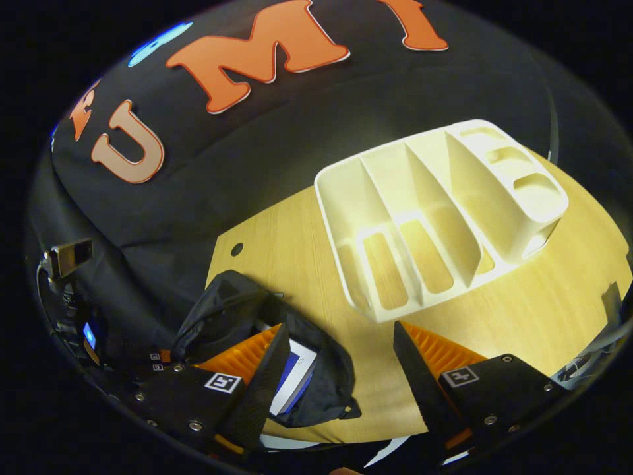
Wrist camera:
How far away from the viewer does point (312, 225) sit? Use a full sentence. The camera is separated from point (312, 225) by 53.1 centimetres.
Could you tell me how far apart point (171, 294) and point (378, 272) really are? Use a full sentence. The real-world distance between point (171, 294) and point (378, 272) is approximately 77.0 centimetres.
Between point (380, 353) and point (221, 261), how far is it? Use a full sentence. Point (221, 261) and point (380, 353) sit about 56.7 centimetres from each other.
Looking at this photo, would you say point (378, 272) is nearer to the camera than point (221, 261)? yes
